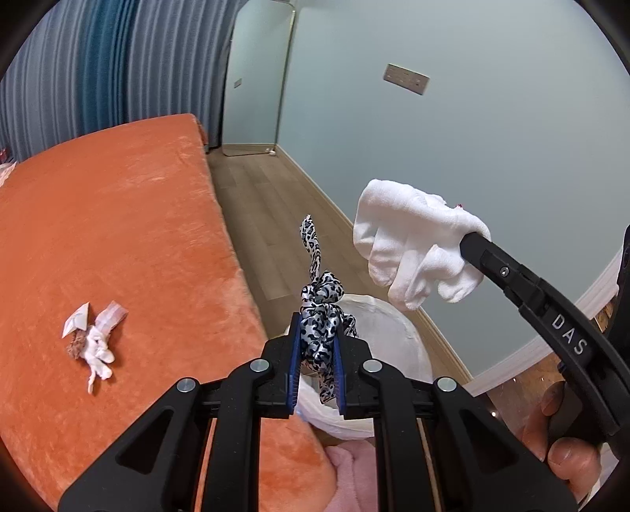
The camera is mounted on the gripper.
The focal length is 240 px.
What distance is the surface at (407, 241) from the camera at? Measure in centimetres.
Close to 15.2cm.
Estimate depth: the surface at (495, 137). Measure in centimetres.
About 58.1cm from the camera.
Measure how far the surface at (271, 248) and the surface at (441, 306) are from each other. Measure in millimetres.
They're about 843mm apart.
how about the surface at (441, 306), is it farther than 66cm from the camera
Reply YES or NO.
YES
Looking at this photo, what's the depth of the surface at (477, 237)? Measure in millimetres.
Roughly 126mm from the viewpoint.
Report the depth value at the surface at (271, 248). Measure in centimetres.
Close to 117.9cm.
